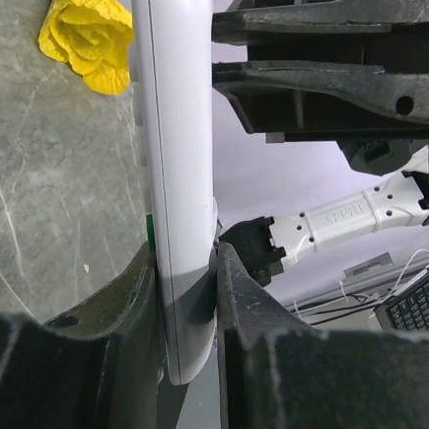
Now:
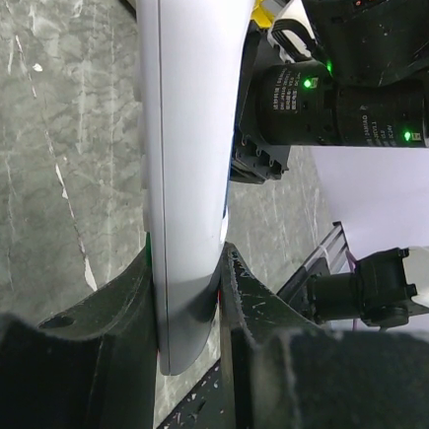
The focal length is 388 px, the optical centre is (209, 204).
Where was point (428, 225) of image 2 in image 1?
[281, 186]
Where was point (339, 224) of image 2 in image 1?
hidden
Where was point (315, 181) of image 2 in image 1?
hidden
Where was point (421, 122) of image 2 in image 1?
moved
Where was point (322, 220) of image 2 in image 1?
hidden
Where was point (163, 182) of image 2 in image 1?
moved
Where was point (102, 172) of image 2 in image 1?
out of view
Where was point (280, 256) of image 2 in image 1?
hidden
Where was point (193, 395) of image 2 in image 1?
hidden
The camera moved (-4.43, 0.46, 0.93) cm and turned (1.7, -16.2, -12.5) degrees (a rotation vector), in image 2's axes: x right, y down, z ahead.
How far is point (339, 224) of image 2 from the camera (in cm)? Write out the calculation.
In image 1: hidden, so can't triangulate
Depth by eye ~ 79.7 cm
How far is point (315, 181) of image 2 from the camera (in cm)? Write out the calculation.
In image 1: hidden, so can't triangulate
Depth by eye ~ 73.0 cm
